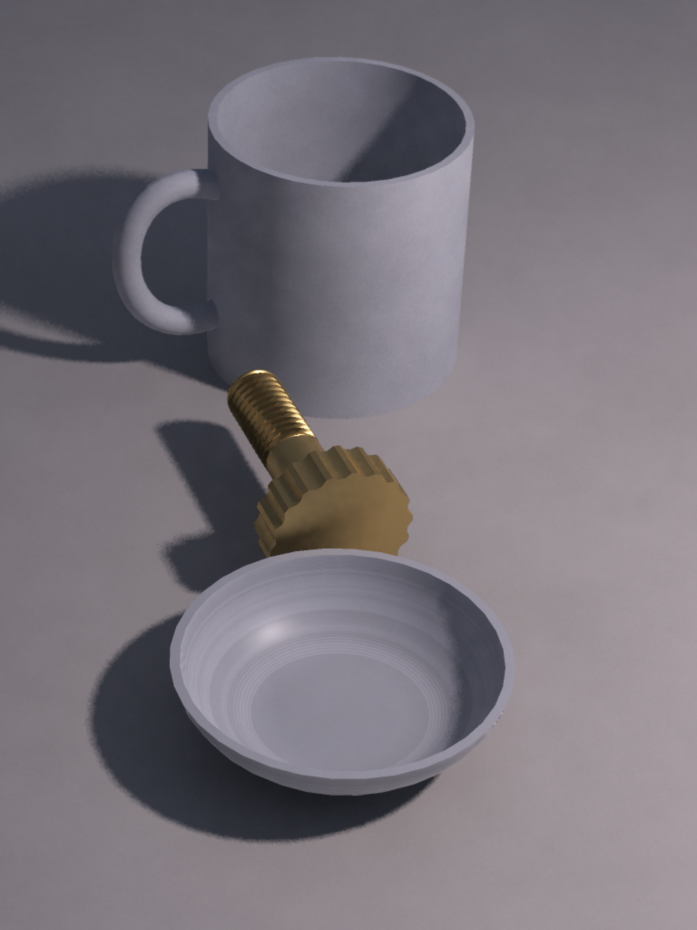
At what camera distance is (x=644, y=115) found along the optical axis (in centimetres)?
103.1

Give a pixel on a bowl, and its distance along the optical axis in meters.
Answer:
(342, 669), 0.733 meters

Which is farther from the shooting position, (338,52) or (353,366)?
(338,52)

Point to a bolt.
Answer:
[315,479]

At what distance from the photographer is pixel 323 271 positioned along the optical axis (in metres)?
0.81

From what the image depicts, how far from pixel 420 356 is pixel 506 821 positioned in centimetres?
20.9

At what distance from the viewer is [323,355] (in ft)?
2.72

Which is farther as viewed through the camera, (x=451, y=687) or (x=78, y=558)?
(x=78, y=558)

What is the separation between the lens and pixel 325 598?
74.5 cm

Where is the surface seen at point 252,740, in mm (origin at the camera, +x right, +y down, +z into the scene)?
(-28, 81, 705)

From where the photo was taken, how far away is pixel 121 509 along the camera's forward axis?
0.80 metres

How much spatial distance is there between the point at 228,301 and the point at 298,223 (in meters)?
0.05

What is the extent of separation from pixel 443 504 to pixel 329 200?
109 mm

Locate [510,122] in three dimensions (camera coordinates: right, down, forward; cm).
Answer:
(6.9, -14.6, 102.2)

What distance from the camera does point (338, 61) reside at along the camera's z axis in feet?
2.82

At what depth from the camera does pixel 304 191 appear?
791 mm

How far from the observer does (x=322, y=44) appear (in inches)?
42.22

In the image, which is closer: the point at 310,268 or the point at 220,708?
the point at 220,708

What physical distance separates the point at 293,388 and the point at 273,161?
92 mm
